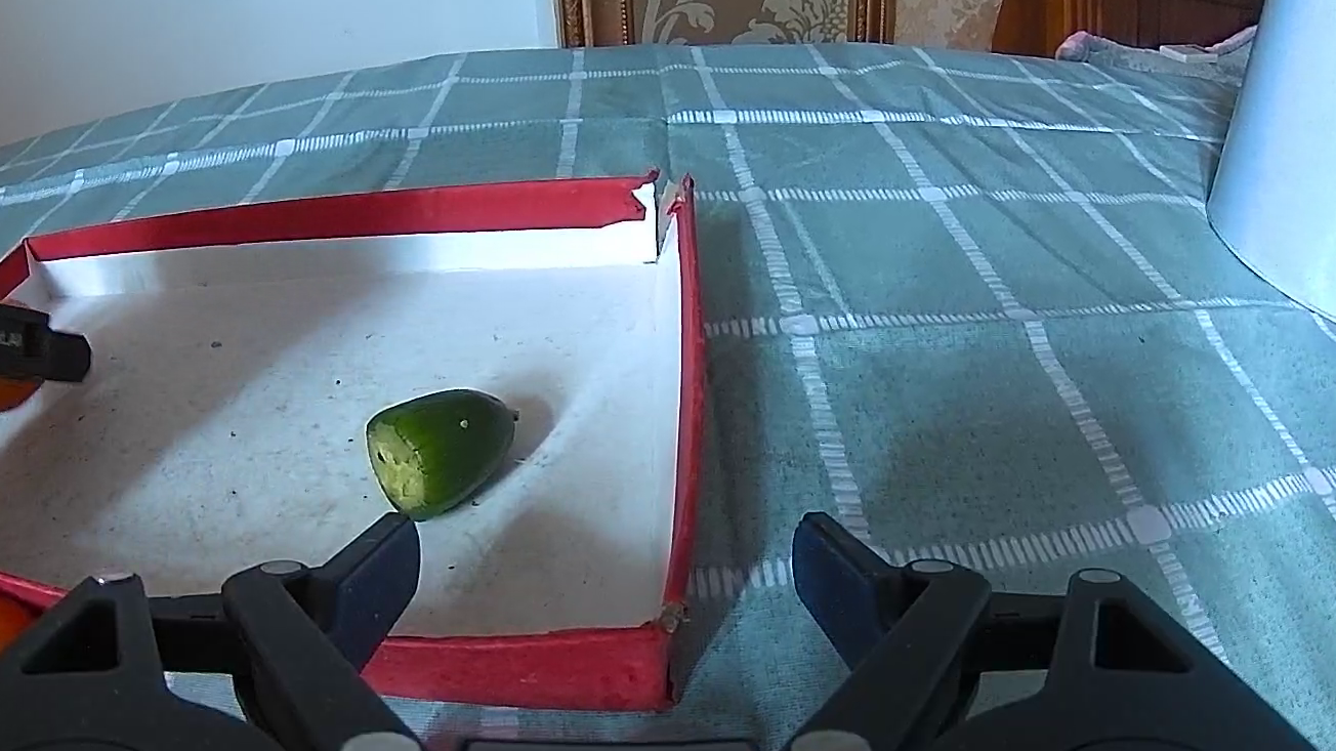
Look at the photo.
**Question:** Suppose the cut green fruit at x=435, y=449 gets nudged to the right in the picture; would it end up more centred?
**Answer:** yes

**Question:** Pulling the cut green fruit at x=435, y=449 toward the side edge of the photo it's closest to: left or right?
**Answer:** left

